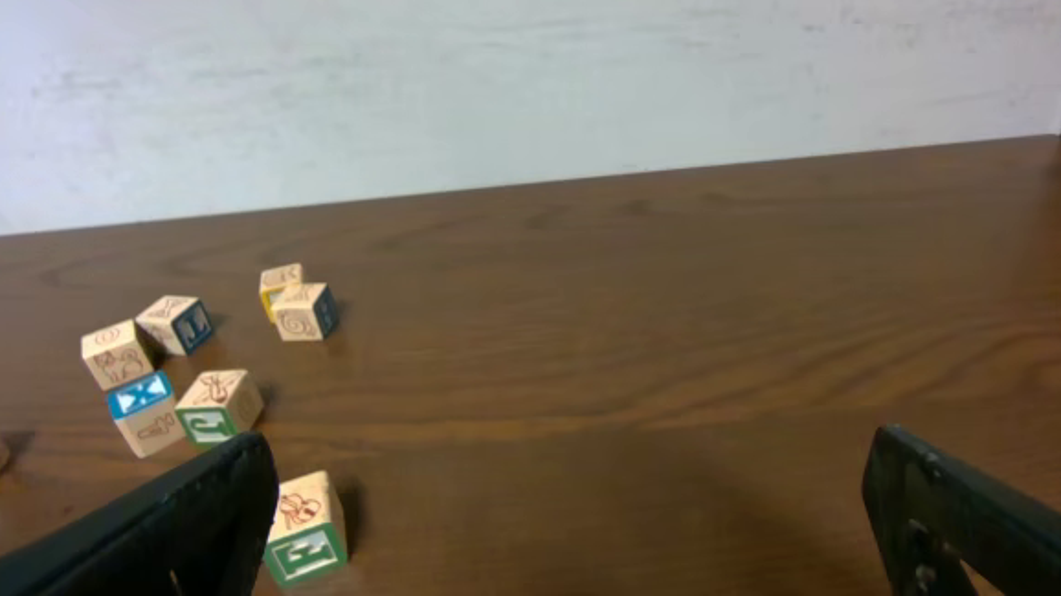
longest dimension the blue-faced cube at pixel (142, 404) At its longest, the blue-faced cube at pixel (142, 404) measures roughly 41 mm.
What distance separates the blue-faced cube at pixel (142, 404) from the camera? The camera is separated from the blue-faced cube at pixel (142, 404) by 323 mm.
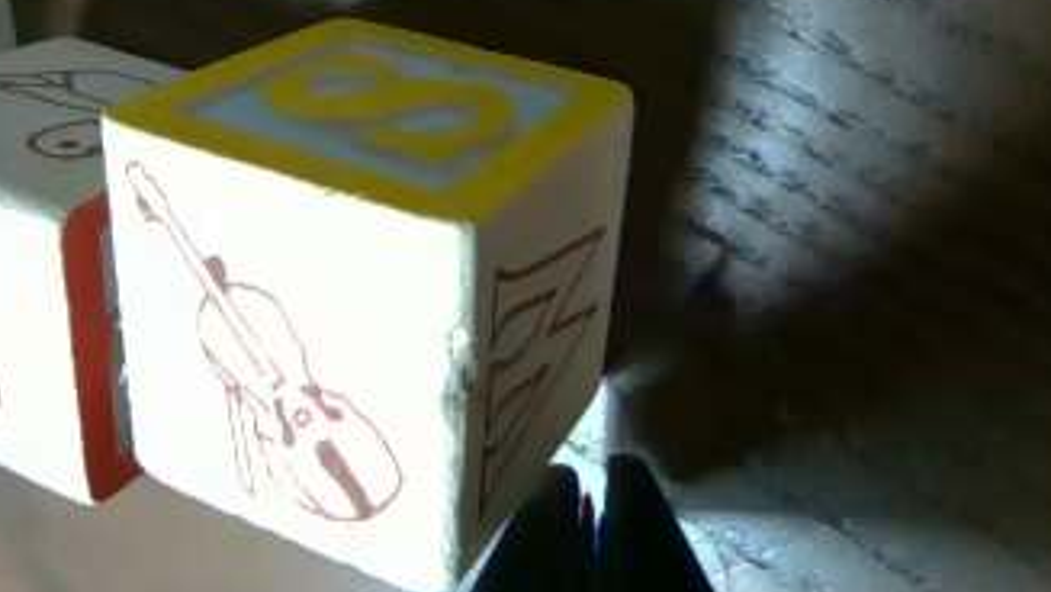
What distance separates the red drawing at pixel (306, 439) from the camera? The camera is separated from the red drawing at pixel (306, 439) by 72 mm.
